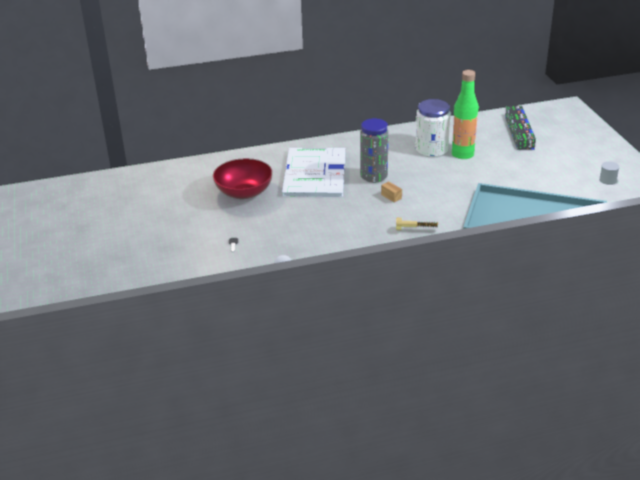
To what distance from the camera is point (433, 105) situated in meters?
2.38

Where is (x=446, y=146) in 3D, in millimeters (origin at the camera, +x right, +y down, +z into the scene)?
(330, -244, 2412)

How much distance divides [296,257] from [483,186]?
518 mm

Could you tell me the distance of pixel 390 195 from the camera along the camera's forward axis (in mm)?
2245

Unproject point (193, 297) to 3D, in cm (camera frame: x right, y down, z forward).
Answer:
(-20.3, 9.2, 148.2)

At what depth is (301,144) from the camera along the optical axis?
8.167 ft

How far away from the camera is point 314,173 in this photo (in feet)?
7.68

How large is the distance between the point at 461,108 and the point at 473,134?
83 millimetres

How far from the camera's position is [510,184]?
7.540ft

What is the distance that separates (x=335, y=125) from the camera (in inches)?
171.87

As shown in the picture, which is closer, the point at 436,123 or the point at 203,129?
the point at 436,123

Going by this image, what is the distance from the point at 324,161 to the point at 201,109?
2270mm

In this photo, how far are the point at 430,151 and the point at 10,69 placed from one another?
330.0 centimetres

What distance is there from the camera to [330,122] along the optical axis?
4.39 metres

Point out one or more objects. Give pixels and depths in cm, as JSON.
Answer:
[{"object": "jar", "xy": [374, 150], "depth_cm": 226.0}, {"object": "cylinder", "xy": [609, 173], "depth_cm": 226.6}]

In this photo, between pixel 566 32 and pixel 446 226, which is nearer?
pixel 446 226

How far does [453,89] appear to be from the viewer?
4.64 m

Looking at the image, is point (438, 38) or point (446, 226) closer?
point (446, 226)
